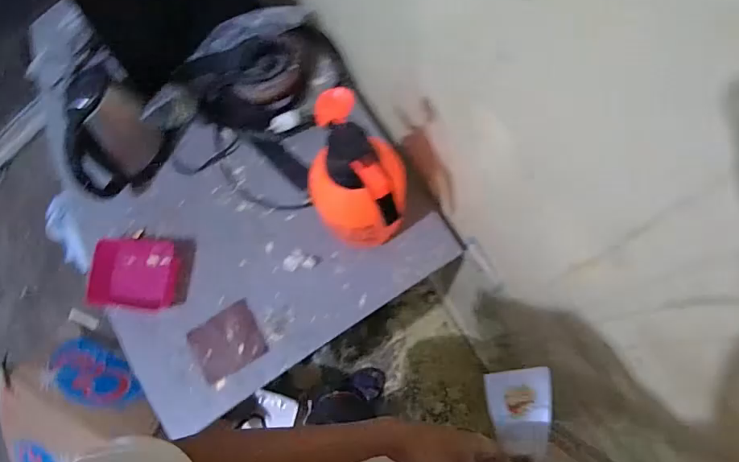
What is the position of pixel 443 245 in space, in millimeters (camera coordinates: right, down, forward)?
(124, 24, 822)

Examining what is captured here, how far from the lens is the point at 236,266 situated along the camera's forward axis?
83.1cm

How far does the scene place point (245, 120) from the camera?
0.888m

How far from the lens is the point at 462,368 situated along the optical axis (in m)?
1.350

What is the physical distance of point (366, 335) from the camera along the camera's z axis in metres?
1.404

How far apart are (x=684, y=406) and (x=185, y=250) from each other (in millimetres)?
773

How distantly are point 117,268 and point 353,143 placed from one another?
56.0 cm

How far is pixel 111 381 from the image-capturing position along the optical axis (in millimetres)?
863

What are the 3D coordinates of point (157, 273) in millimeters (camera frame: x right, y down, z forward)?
(-376, 62, 813)

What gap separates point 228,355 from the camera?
30.94 inches

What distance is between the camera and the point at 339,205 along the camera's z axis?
68.6cm

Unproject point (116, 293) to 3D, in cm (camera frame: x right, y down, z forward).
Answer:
(-47.6, 9.8, 82.8)

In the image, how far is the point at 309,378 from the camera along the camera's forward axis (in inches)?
51.27

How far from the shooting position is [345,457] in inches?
15.68
